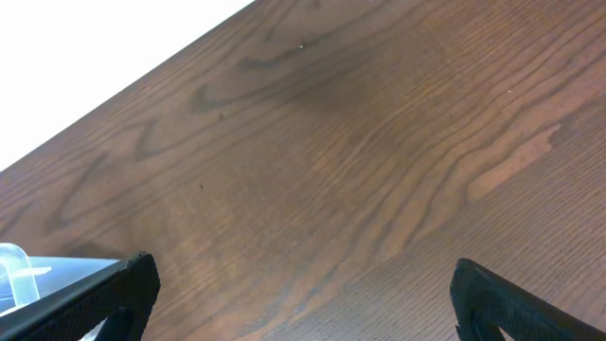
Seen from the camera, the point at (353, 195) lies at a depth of 12.9 inches.
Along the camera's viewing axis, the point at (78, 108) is 16.0 inches out.
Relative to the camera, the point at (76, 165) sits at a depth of 15.3 inches.
